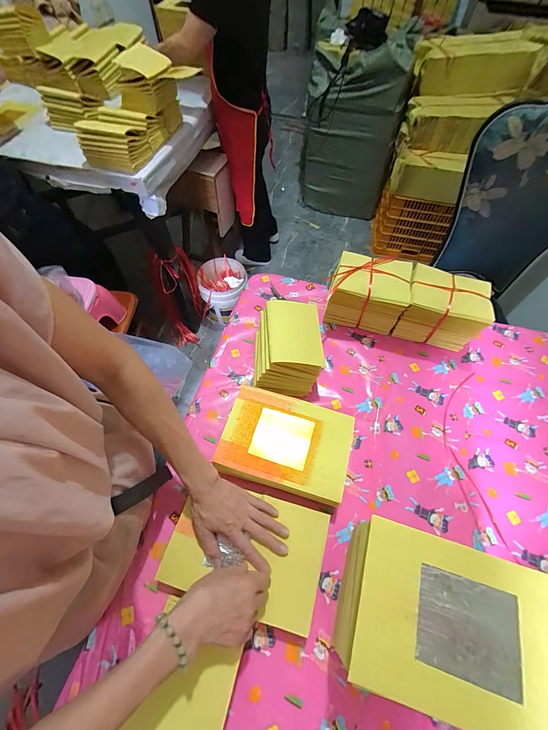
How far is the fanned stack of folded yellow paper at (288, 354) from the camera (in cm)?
62.6
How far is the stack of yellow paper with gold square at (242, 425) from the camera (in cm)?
56.1
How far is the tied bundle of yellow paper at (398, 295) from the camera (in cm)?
68.3
